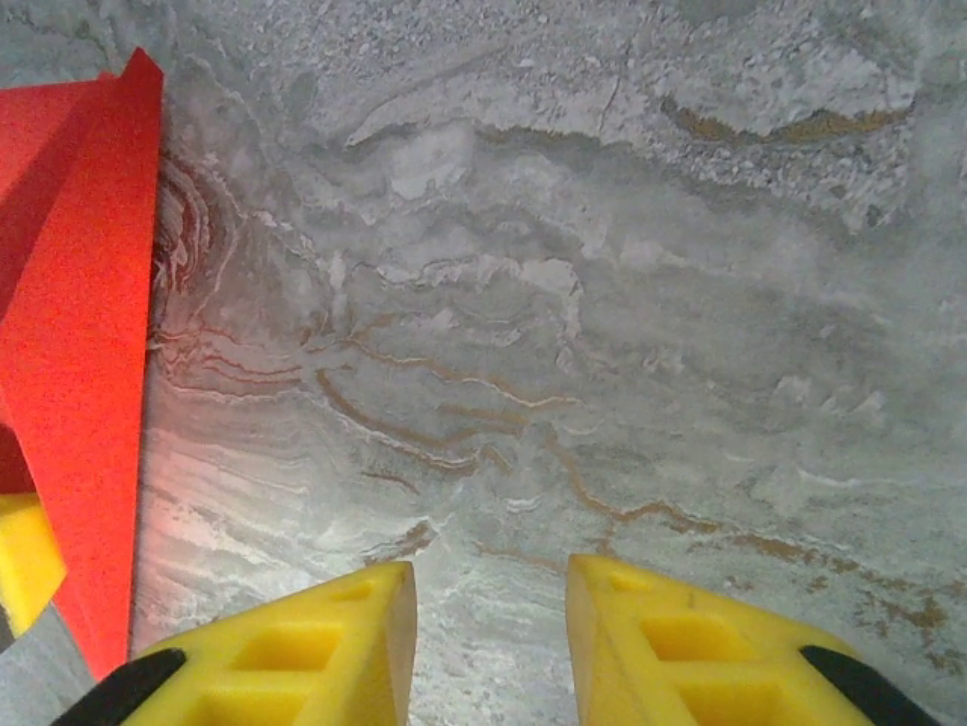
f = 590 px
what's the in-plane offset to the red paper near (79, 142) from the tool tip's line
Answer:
Left by 12.1 cm; up by 5.7 cm.
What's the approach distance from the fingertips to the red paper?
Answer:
11.6 cm.
